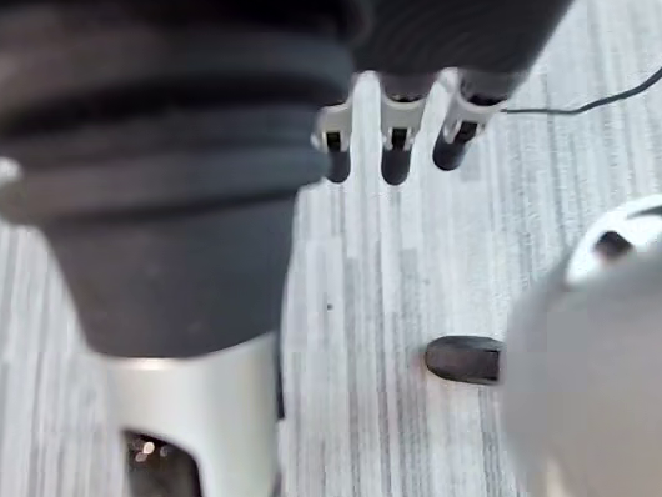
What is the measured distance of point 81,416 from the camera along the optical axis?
76.6 cm

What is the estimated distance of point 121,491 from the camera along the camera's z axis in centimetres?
69.8

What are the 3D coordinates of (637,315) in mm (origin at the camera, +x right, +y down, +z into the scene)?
(105, 23, 125)

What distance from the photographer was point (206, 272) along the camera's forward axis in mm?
48

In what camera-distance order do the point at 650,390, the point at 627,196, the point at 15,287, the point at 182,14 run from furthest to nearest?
the point at 15,287 → the point at 627,196 → the point at 650,390 → the point at 182,14

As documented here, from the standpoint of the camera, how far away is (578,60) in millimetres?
558

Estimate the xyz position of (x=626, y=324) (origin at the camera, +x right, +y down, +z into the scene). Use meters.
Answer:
(0.103, 0.026, 0.128)

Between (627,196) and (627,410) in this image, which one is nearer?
(627,410)

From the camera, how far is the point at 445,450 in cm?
52.3

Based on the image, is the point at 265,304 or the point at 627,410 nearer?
the point at 265,304

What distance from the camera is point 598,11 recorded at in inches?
22.03

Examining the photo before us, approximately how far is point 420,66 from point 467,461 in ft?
1.91

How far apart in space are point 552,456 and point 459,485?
0.44 m

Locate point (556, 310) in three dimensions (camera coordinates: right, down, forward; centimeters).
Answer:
(10.6, 2.9, 17.3)

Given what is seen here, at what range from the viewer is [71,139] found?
4.3 centimetres

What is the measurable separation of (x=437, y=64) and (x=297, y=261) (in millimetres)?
601

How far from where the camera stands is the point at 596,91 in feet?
1.78

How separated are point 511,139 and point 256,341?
617mm

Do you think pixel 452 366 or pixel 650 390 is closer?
pixel 650 390

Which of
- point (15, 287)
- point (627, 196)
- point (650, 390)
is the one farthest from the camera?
point (15, 287)

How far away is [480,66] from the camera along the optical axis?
0.223 ft

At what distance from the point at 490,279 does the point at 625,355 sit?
0.44 meters

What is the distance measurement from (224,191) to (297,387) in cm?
62.1
